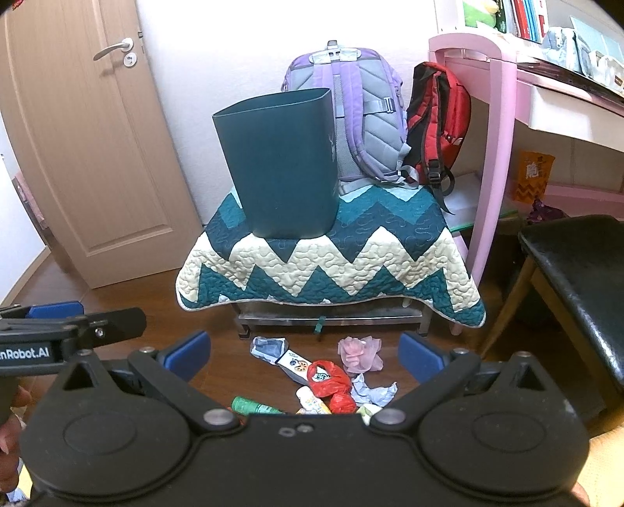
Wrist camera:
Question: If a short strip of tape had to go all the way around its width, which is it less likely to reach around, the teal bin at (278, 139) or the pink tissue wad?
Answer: The teal bin

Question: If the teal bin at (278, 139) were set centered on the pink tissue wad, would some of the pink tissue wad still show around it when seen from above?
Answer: No

